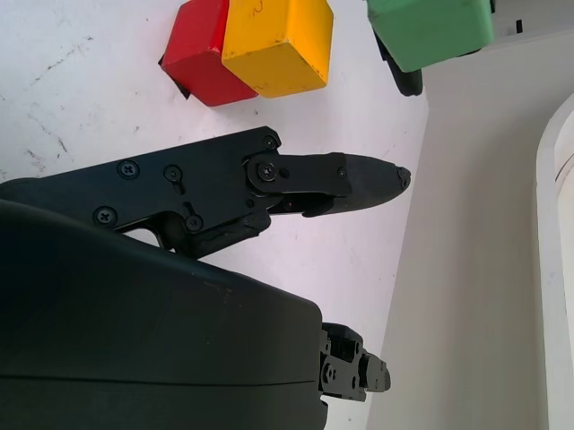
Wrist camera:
Point (489, 284) or point (503, 91), farther from camera? Reply in plain English.
Answer: Point (503, 91) is the more distant one.
If I'm looking through this camera, how far away is point (139, 30)? Reply in plain English.
Answer: Depth: 21.0 cm.
How far into the scene is point (332, 265), counting from the camera? Reply in plain English.
Answer: Point (332, 265) sits about 46.3 cm away.
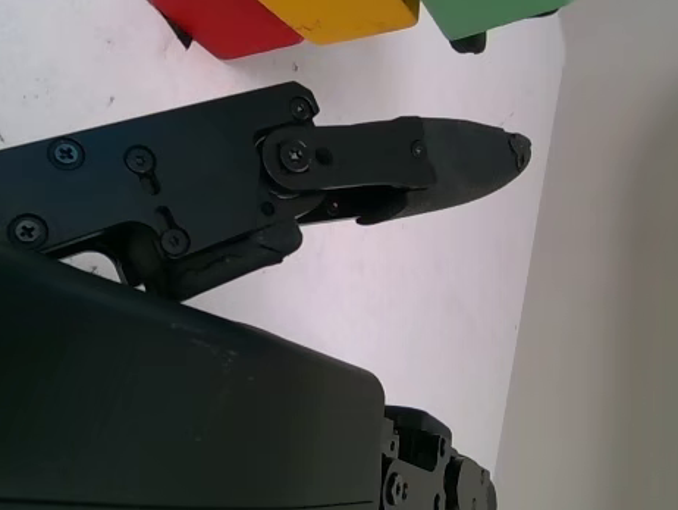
If I'm looking through this camera, how far away is point (225, 184)? Reply in plain English.
Answer: Depth: 8.7 cm.
How far into the scene is point (266, 182), counting from the camera? Reply in plain English.
Answer: Point (266, 182) sits about 9.1 cm away.
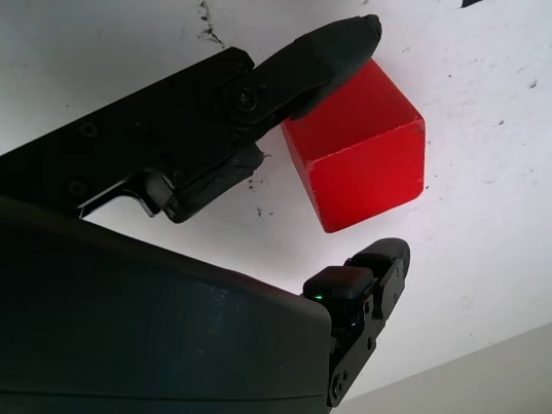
If I'm looking through this camera, how far away is point (433, 281)? Reply in plain English.
Answer: Depth: 37.6 cm.
How far into the scene is point (72, 86), counting from the camera? Reply in plain English.
Answer: Point (72, 86) sits about 15.1 cm away.
